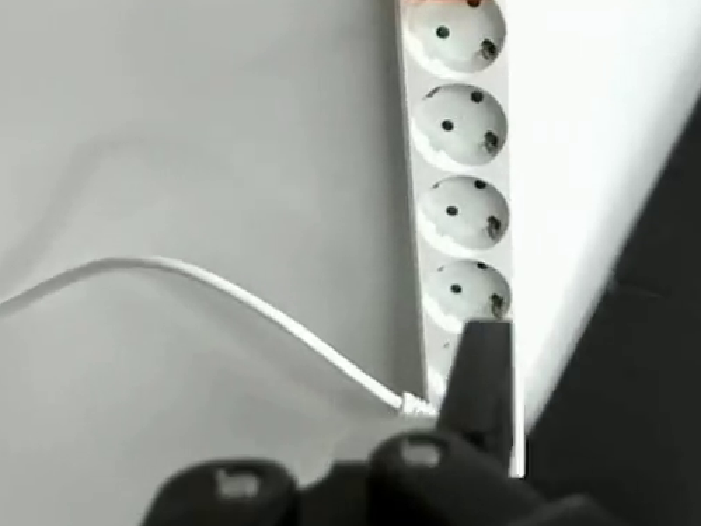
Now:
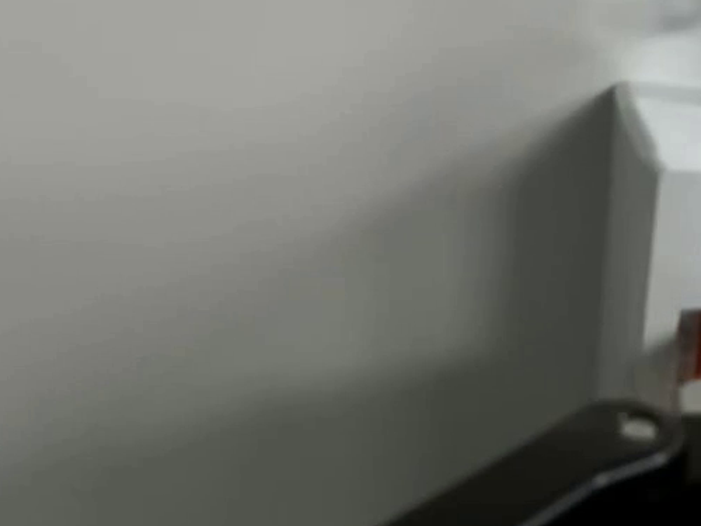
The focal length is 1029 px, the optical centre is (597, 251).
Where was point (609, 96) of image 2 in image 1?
out of view
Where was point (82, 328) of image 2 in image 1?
out of view
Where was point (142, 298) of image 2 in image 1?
out of view
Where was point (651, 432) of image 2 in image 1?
on the gripper
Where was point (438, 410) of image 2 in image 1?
out of view
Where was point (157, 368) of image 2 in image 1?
out of view
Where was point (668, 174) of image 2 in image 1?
out of view
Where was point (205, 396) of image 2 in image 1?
out of view
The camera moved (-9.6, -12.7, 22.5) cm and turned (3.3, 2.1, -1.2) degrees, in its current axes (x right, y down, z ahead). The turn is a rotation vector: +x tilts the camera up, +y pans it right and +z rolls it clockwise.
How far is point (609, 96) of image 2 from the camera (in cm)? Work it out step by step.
Same point in image 1: out of view, so can't triangulate
Estimated depth ≈ 19.4 cm
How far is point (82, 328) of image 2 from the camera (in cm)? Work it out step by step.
Same point in image 1: out of view, so can't triangulate
Estimated depth ≈ 20.6 cm
